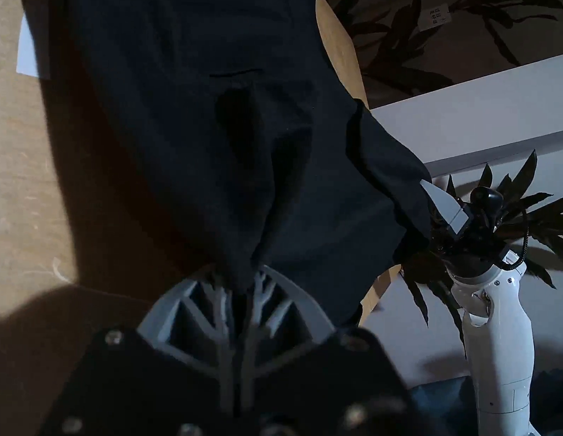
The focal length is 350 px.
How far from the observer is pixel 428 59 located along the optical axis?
1335 millimetres

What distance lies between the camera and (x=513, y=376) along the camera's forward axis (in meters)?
0.468

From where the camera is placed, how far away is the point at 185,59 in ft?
0.607

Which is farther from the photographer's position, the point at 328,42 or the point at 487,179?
the point at 487,179

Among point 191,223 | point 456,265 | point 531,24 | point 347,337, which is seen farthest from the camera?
point 531,24

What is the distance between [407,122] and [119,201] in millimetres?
1079

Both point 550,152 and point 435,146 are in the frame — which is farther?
point 550,152

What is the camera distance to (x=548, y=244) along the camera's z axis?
1.205 meters

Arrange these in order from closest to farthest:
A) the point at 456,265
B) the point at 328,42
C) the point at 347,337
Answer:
the point at 347,337 < the point at 456,265 < the point at 328,42

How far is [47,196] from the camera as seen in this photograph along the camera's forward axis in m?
0.119

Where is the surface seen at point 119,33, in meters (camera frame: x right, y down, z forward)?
(-0.074, -0.084, 0.139)

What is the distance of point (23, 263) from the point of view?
4.26 inches

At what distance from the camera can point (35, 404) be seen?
4.11 inches

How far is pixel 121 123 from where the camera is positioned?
4.74 inches

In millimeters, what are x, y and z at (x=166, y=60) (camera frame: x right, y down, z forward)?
(-61, -84, 170)

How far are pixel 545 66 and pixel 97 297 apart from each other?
3.972 ft

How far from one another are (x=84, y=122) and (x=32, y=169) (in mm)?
33

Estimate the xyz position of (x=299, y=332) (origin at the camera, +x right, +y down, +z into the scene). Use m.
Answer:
(0.005, 0.029, 0.091)

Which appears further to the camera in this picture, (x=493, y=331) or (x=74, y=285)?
(x=493, y=331)

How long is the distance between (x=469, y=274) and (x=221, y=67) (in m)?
0.409

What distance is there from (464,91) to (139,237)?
1106 millimetres

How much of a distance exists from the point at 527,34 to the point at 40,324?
5.518 ft

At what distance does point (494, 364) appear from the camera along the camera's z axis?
1.574 ft
